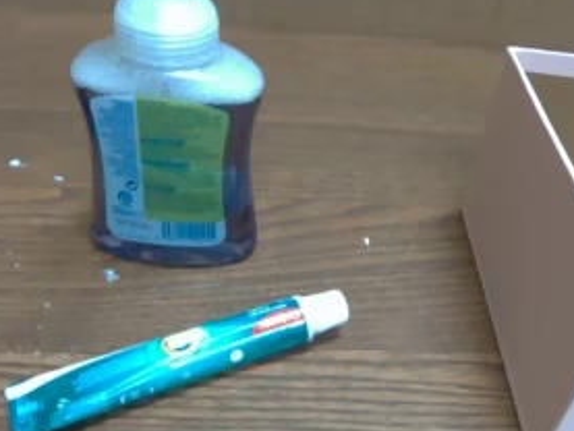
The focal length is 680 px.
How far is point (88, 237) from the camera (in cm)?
35.0
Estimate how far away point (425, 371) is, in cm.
31.3
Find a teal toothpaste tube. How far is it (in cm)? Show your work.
Position in the image: (88, 390)
Edge pixels: (11, 419), (342, 297)
Span in the image = √((342 − 11)² + (419 − 297)²) = 353 px
Actual span ≈ 14.5 cm
Depth = focal length × actual span ÷ span in the image = 680 × 14.5 ÷ 353 = 27.9 cm
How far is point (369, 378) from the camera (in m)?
0.31
